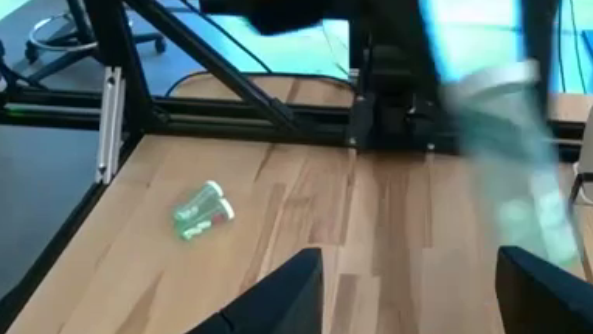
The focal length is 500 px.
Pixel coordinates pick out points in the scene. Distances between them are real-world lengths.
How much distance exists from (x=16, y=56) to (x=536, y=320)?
9.672ft

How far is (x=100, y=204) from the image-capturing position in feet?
2.154

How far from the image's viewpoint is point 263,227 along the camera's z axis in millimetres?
604

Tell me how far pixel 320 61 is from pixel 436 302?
0.519 metres

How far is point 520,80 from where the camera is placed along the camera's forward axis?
0.495 ft

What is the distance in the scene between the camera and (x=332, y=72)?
2.833 ft

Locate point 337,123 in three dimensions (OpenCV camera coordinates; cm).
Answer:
(6.3, -6.3, 73.5)

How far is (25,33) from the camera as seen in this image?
9.247 feet

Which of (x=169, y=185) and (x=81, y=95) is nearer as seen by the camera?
(x=169, y=185)

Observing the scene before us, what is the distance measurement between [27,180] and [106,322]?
1.713 metres

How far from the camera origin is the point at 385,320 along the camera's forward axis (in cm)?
49.2

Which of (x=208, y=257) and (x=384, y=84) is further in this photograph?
(x=384, y=84)

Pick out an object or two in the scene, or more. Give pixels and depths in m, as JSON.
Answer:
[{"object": "held bottle", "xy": [516, 167], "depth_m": 0.149}]

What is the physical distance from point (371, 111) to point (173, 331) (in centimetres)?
38.3

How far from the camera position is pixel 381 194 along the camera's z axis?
0.631 metres

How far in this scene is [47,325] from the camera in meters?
0.528

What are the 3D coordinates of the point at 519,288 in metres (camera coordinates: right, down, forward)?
(0.041, 0.022, 0.087)

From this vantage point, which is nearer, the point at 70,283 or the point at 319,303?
the point at 319,303
